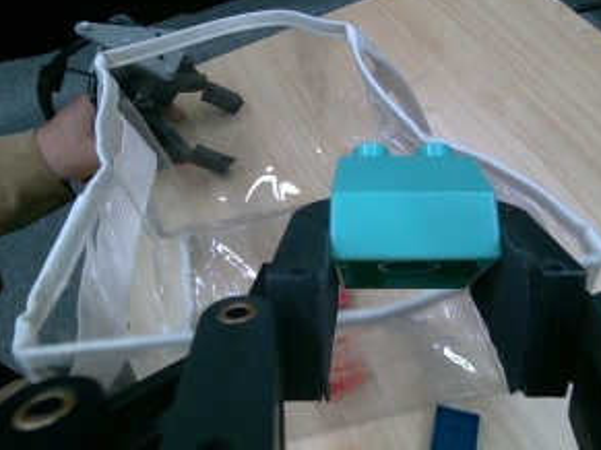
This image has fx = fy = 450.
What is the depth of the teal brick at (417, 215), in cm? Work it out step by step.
Physical size ≈ 3.3 cm
Edges: (331, 215), (496, 215)
Size in the image = 496 - 331 = 165 px
Distance from the camera = focal length * physical size / size in the image = 450 * 3.3 / 165 = 9.0 cm
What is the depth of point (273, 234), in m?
0.412
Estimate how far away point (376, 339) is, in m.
0.361
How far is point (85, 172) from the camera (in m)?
0.422
